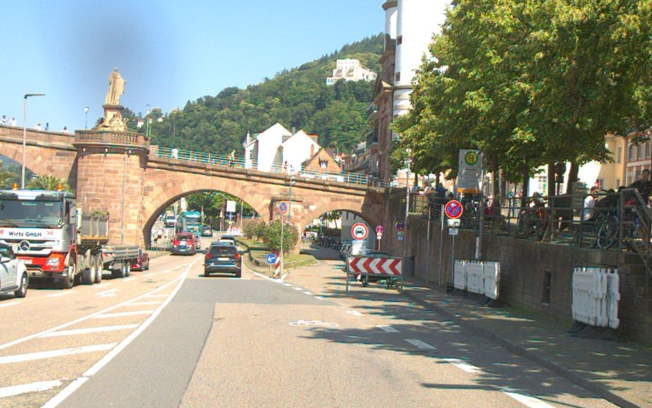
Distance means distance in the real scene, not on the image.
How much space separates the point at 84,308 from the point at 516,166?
31.0 meters

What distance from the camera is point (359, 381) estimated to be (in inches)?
412

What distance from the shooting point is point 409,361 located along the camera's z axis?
1226 centimetres

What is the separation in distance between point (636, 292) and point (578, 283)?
5.73 ft

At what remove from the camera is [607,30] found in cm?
1619

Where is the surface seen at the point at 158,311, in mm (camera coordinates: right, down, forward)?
(-3587, 2194, 20178)

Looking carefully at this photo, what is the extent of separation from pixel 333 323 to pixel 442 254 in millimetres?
20923

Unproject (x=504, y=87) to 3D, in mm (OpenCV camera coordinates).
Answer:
(4814, -2978, 26086)

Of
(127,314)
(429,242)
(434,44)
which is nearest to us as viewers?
(127,314)

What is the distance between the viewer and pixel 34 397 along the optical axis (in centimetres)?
897

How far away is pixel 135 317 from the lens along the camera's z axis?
60.7 ft

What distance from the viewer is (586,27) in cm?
1829

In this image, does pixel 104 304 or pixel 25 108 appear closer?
pixel 104 304

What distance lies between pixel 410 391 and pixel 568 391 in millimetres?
1691

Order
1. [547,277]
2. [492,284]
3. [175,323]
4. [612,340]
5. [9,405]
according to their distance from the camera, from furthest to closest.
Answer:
[492,284] > [547,277] > [175,323] > [612,340] > [9,405]

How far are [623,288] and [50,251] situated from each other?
20264 mm

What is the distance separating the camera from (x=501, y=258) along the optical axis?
2520 centimetres

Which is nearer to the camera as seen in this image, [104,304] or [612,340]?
[612,340]

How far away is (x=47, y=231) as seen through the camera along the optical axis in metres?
30.2

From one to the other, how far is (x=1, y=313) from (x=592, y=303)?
11.4 metres

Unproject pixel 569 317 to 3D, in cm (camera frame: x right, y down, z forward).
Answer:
(486, 215, 1907)

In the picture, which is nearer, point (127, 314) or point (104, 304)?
point (127, 314)

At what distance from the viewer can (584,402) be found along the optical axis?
30.6ft
